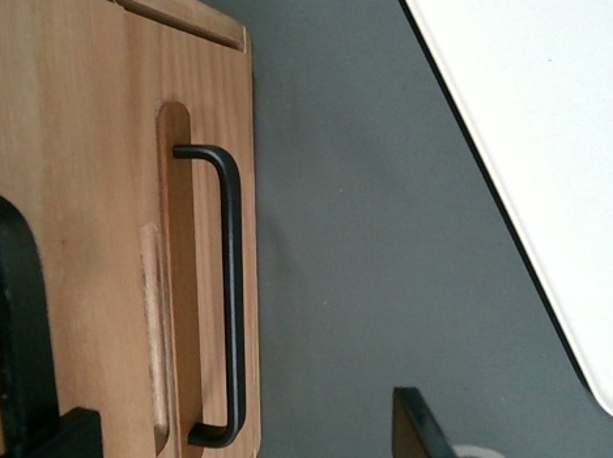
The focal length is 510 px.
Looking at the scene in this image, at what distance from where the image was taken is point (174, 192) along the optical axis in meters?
0.253

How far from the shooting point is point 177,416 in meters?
0.269

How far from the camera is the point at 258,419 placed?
418 mm

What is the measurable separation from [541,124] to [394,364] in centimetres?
19.8

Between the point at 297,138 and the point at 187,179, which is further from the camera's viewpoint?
the point at 297,138

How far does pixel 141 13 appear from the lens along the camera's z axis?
22.8cm

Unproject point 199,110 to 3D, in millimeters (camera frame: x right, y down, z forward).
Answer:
(-61, -67, 281)

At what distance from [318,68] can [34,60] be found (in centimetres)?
22.8

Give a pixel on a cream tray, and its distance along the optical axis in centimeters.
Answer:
(552, 108), 32.5 centimeters

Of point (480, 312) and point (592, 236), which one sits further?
point (480, 312)

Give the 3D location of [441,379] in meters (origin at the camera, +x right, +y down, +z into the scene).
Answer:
(0.099, 0.112, 0.382)

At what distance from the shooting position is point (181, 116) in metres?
0.256

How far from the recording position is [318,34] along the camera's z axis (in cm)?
34.9

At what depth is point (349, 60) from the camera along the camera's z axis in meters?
0.348

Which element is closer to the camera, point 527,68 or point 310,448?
point 527,68

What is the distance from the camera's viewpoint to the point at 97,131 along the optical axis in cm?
19.1

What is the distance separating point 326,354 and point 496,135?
20.4 centimetres

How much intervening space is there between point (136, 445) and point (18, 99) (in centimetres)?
16.2
